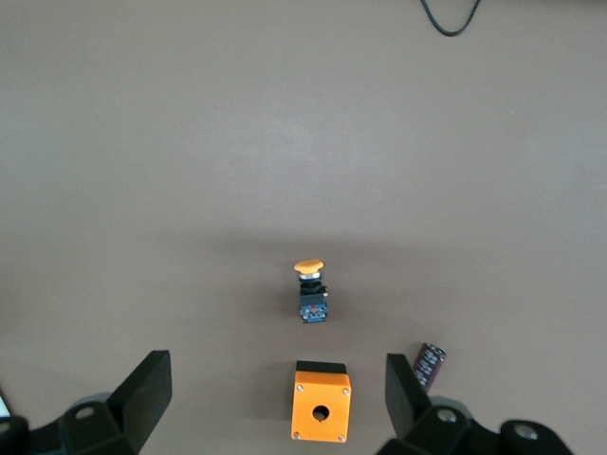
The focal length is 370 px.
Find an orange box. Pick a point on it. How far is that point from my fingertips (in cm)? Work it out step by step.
Where the fingertips would meet: pixel (281, 362), depth ≈ 16.4 cm
Orange box: pixel (321, 391), depth ≈ 46.4 cm
Forward = object depth - fingertip depth = 46.4 - 16.4 = 30.0 cm
Right of the fingertips ≈ 3.0 cm
Down from the fingertips ≈ 14.6 cm
Straight-line distance = √(forward² + right² + down²) = √(30.0² + 3.0² + 14.6²) = 33.5 cm
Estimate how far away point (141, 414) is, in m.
0.123
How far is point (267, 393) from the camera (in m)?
0.528
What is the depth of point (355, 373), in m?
0.525
